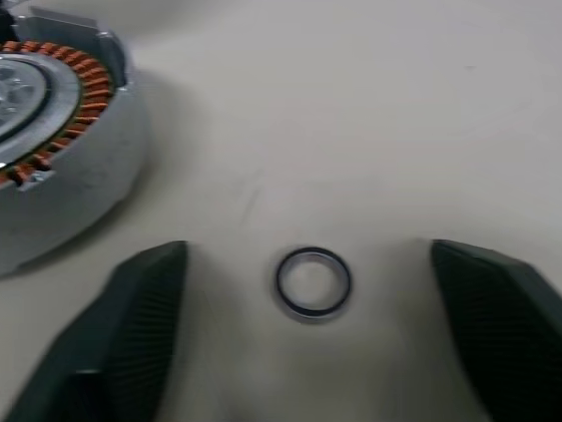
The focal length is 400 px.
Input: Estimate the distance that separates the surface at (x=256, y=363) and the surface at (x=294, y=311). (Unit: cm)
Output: 1.5 cm
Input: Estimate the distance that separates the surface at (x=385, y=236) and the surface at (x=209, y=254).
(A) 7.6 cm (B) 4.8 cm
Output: B
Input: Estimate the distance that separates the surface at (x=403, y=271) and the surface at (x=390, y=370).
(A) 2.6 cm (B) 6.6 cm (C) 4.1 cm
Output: A
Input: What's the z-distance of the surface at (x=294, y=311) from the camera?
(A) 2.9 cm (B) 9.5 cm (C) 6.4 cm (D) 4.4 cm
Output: B
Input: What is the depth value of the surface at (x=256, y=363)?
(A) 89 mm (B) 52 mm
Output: A
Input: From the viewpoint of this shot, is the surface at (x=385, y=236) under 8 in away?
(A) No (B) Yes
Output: B
